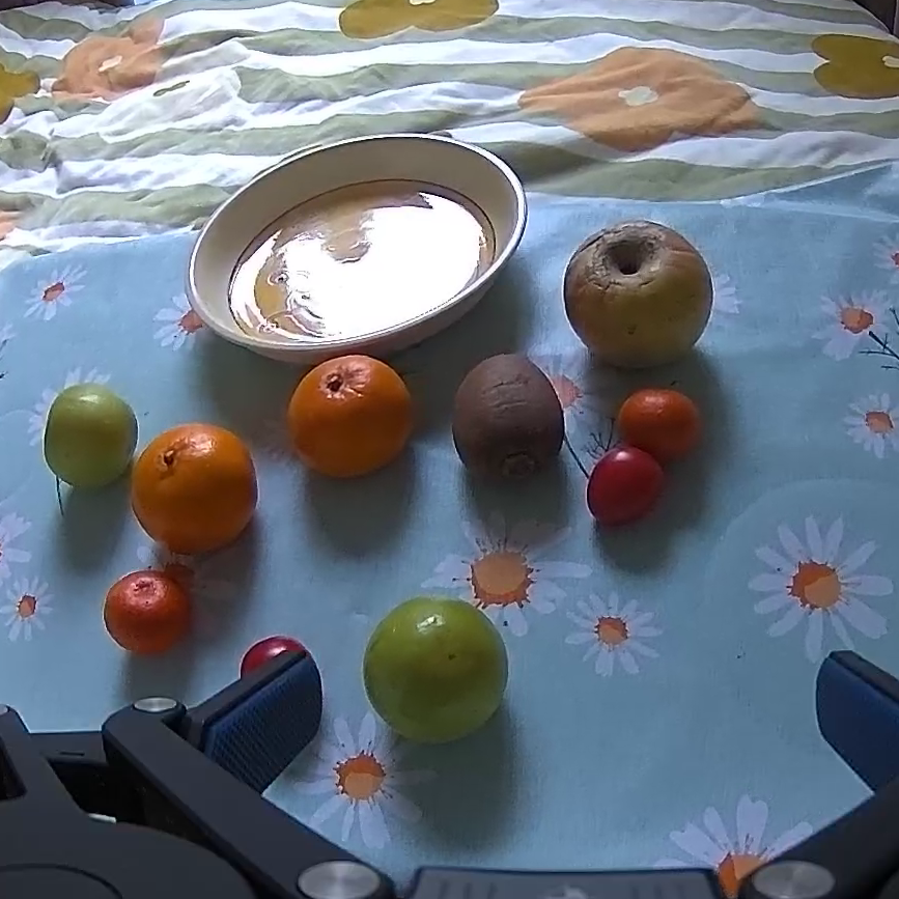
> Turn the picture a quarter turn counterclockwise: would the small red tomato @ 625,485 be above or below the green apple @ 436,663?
above
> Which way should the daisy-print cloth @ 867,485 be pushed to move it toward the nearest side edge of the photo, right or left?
right
